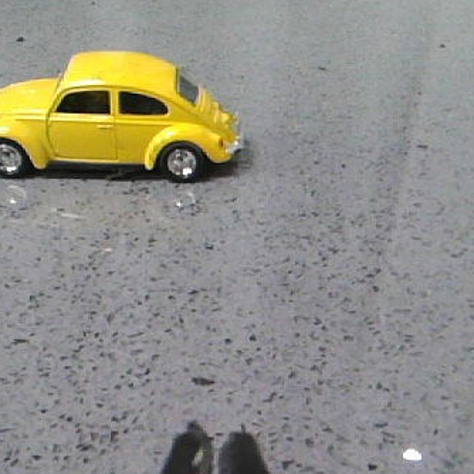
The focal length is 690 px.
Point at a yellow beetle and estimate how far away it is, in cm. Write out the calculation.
Position in the image: (119, 108)
Edge pixels: (102, 163), (105, 51)
Span in the image = sqrt((105 - 102)^2 + (163 - 51)^2) = 112 px
Actual span: about 4.5 cm
Depth = focal length * actual span / span in the image = 690 * 4.5 / 112 = 27.7 cm
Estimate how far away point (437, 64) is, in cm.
39.8
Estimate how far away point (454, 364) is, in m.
0.199
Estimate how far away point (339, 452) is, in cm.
17.2
